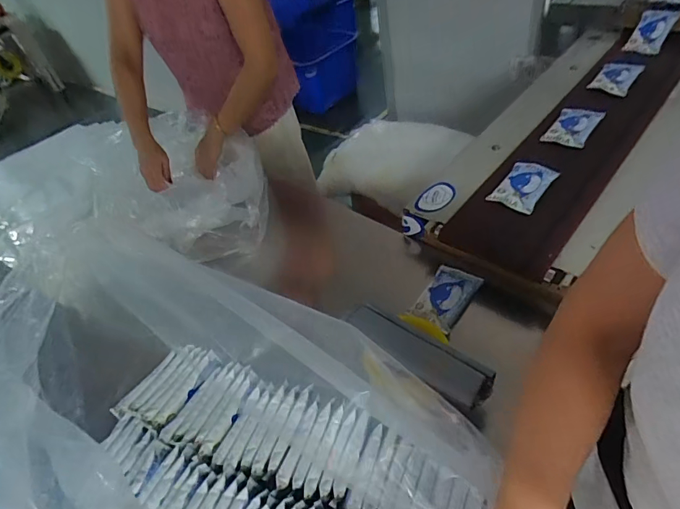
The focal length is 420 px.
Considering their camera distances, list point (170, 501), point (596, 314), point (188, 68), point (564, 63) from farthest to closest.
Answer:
point (564, 63) → point (188, 68) → point (170, 501) → point (596, 314)

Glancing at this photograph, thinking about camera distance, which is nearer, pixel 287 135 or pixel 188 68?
pixel 188 68

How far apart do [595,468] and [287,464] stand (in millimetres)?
367

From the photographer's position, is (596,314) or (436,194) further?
(436,194)

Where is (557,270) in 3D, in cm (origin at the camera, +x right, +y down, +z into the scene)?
(36.0, 2.6, 69.3)

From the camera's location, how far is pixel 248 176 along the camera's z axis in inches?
40.38

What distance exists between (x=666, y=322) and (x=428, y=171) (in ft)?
4.023

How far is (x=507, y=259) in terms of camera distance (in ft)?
2.463

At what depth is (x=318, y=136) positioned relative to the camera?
8.718ft

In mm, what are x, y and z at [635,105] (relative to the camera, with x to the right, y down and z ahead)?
(700, -352, 989)

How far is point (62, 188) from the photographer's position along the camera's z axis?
4.121 feet

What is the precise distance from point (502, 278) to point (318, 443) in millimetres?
439

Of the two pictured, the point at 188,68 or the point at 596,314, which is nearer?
the point at 596,314

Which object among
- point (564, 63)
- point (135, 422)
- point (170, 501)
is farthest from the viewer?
point (564, 63)

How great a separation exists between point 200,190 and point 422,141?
84.8cm

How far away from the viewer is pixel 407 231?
0.917 metres

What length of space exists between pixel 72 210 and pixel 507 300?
119.9 centimetres

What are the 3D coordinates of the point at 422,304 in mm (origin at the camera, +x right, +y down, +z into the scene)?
(151, 91, 767)

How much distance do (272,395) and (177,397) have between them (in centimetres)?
15.8

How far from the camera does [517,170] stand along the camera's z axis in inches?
34.04

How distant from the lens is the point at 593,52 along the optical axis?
47.09 inches

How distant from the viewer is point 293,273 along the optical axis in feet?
4.910

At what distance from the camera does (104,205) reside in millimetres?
1033
